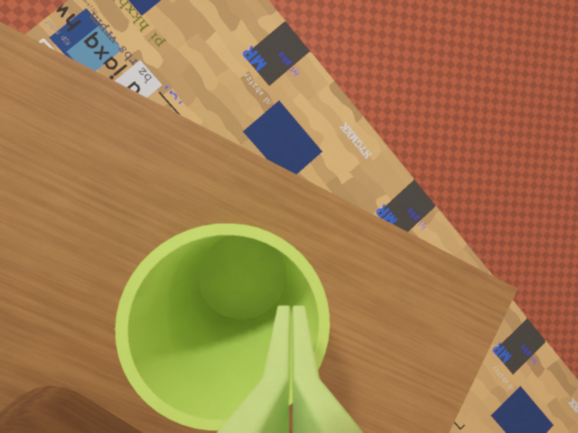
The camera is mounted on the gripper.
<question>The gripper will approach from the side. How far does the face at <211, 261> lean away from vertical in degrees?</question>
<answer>90°</answer>
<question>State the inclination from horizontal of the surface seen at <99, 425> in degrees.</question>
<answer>90°</answer>
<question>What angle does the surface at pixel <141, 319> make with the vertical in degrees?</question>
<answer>4°</answer>
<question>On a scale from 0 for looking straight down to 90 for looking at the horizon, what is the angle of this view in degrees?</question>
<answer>6°</answer>
